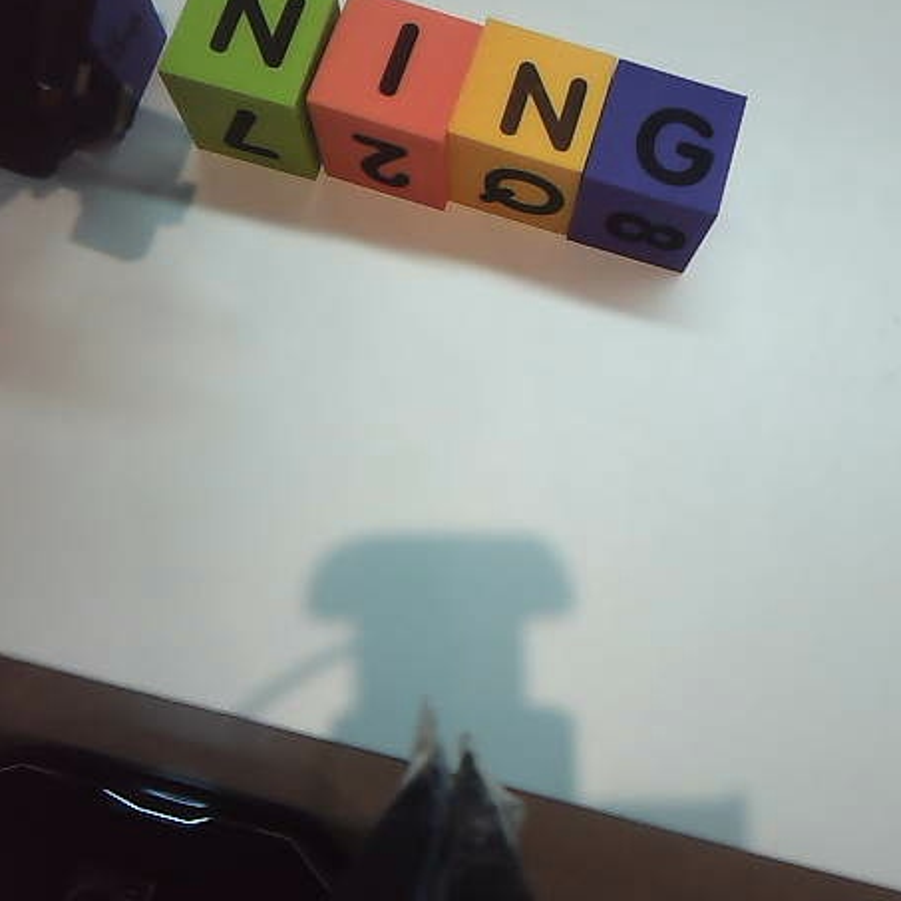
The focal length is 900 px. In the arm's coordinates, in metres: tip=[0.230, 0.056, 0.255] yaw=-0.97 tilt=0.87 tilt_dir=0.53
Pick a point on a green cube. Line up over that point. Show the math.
Green cube: at (251, 36)
Where the gripper would land: (456, 730)
Offset right in the picture ≈ -0.084 m
Offset up in the picture ≈ 0.237 m
Picture right, in the arm's axes = (cos(yaw), sin(yaw)) = (cos(-0.97), sin(-0.97)) = (0.565, -0.825)
Picture up, in the arm's axes = (-sin(yaw), cos(yaw)) = (0.825, 0.565)
Move = offset right × picture right + offset up × picture up = -0.084 × (0.565, -0.825) + 0.237 × (0.825, 0.565) = (0.148, 0.203) m
Target = tip + move = (0.230, 0.056) + (0.148, 0.203) = (0.378, 0.259) m
Length of the move = √(0.148² + 0.203²) = 0.251 m
Already lined up (within 0.02 m)? 0.251 ≥ 0.02, so no
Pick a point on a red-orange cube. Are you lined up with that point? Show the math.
Red-orange cube: at (384, 94)
Where the gripper would land: (456, 730)
Offset right in the picture ≈ -0.035 m
Offset up in the picture ≈ 0.218 m
Picture right, in the arm's axes = (cos(yaw), sin(yaw)) = (cos(-0.97), sin(-0.97)) = (0.565, -0.825)
Picture up, in the arm's axes = (-sin(yaw), cos(yaw)) = (0.825, 0.565)
Move = offset right × picture right + offset up × picture up = -0.035 × (0.565, -0.825) + 0.218 × (0.825, 0.565) = (0.160, 0.152) m
Target = tip + move = (0.230, 0.056) + (0.160, 0.152) = (0.390, 0.208) m
Length of the move = √(0.160² + 0.152²) = 0.221 m
Lined up (within 0.02 m)? 0.221 ≥ 0.02, so no
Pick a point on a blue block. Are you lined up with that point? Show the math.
Blue block: at (657, 166)
Where the gripper would land: (456, 730)
Offset right in the picture ≈ 0.064 m
Offset up in the picture ≈ 0.198 m
Picture right, in the arm's axes = (cos(yaw), sin(yaw)) = (cos(-0.97), sin(-0.97)) = (0.565, -0.825)
Picture up, in the arm's axes = (-sin(yaw), cos(yaw)) = (0.825, 0.565)
Move = offset right × picture right + offset up × picture up = 0.064 × (0.565, -0.825) + 0.198 × (0.825, 0.565) = (0.200, 0.059) m
Target = tip + move = (0.230, 0.056) + (0.200, 0.059) = (0.430, 0.115) m
Length of the move = √(0.200² + 0.059²) = 0.209 m
Lined up (within 0.02 m)? 0.209 ≥ 0.02, so no
